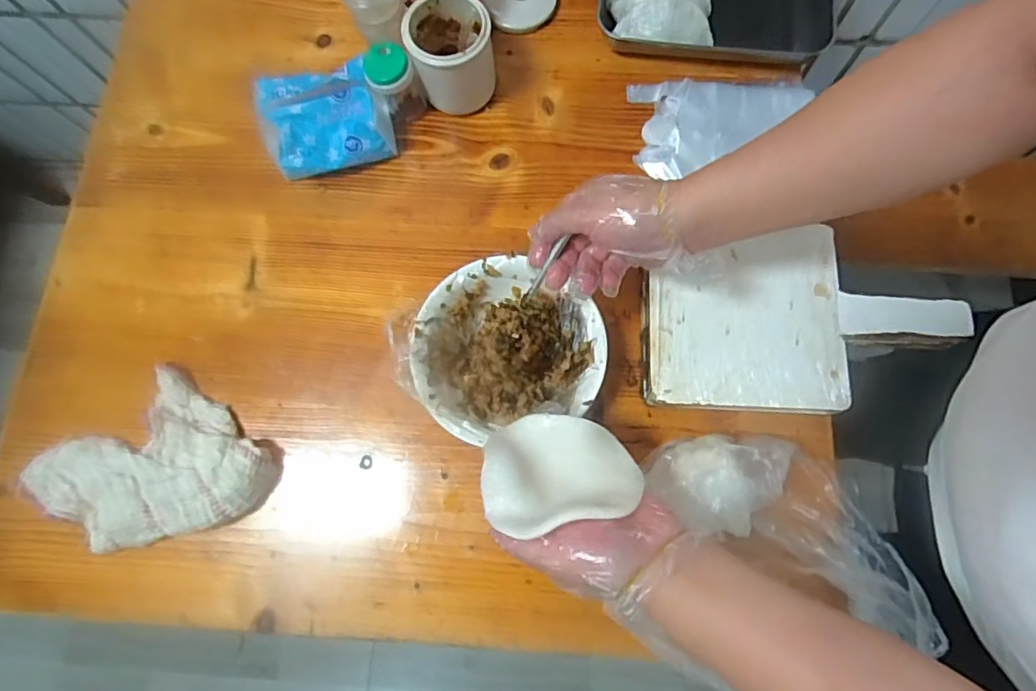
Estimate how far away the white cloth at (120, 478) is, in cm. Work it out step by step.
Opposite edges: (60, 520), (221, 403)
Physical span: about 18.2 cm
Span in the image = sqrt((221 - 60)^2 + (520 - 403)^2) = 199 px
Focal length: about 580 px
Distance = focal length * physical span / span in the image = 580 * 18.2 / 199 = 53.0 cm
